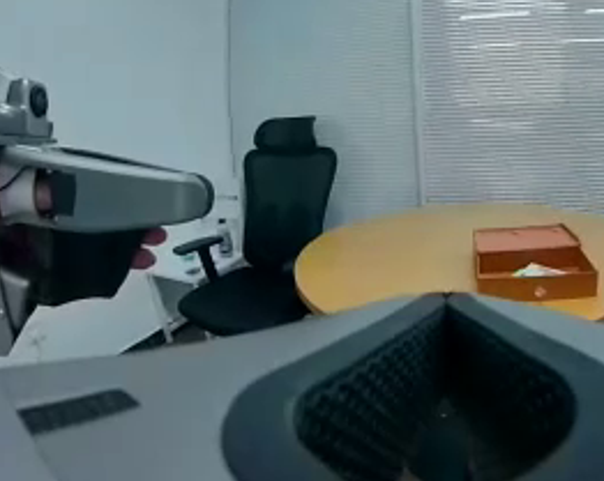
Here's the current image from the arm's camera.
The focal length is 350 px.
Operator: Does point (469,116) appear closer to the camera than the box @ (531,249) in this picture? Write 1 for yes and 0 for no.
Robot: 0
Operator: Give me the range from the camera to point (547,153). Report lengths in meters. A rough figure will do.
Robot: 1.2 m
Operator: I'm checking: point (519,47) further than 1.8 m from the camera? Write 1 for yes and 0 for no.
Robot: 0
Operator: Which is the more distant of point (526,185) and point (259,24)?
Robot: point (259,24)
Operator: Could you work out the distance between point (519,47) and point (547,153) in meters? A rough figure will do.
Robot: 0.5 m
